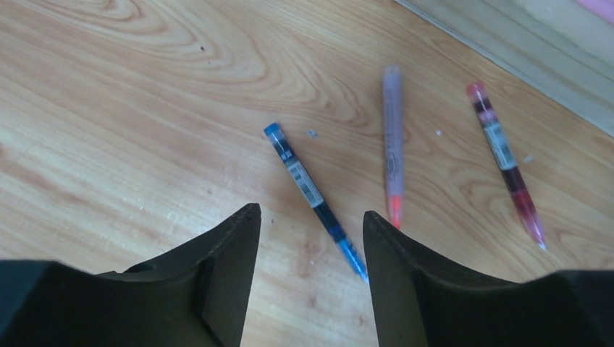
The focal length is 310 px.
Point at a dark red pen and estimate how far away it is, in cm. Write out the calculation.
Position in the image: (476, 92)
Endpoints: (473, 84), (542, 248)
Span in pixels = sqrt((542 - 473)^2 + (248 - 84)^2) = 178 px
Actual span ≈ 11.8 cm
Depth = focal length * actual span / span in pixels = 310 * 11.8 / 178 = 20.6 cm
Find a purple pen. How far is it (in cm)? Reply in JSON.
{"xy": [393, 97], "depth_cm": 19.0}
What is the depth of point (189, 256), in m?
0.084
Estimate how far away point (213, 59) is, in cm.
19.6
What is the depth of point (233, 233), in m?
0.104
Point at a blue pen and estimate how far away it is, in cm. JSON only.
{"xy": [274, 133], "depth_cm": 19.2}
